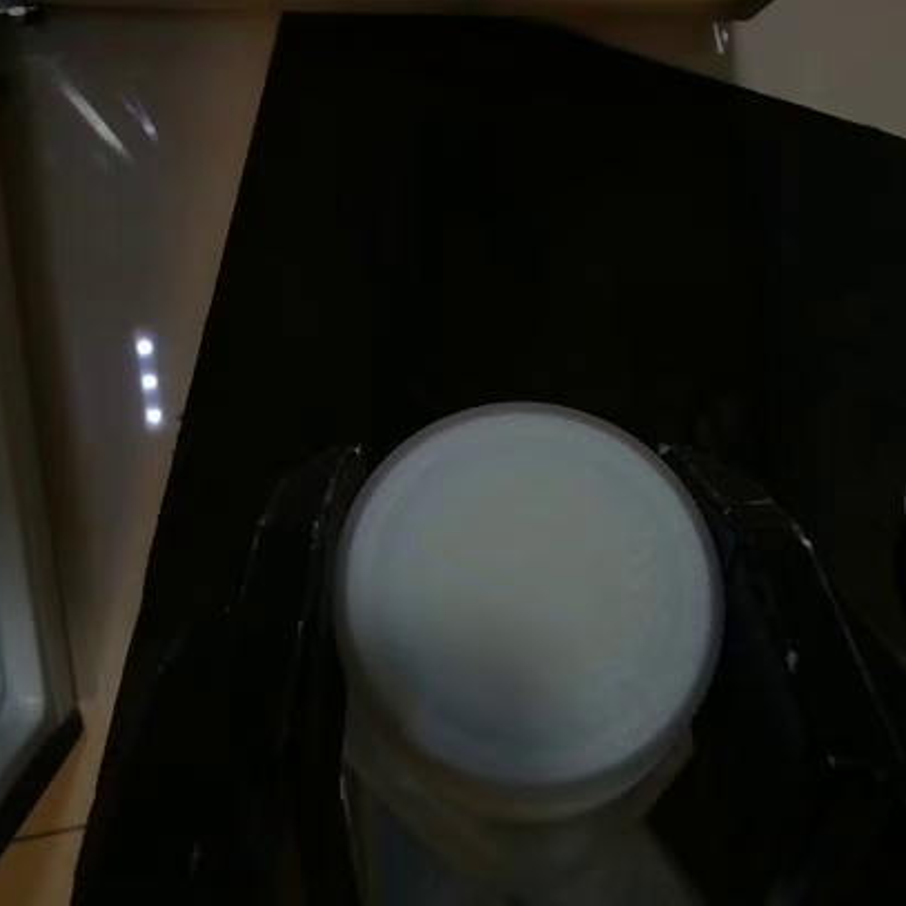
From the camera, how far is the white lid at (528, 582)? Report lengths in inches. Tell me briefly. The range from the camera to the white lid at (528, 582) is 3.1 inches.
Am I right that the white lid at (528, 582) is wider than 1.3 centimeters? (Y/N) Y
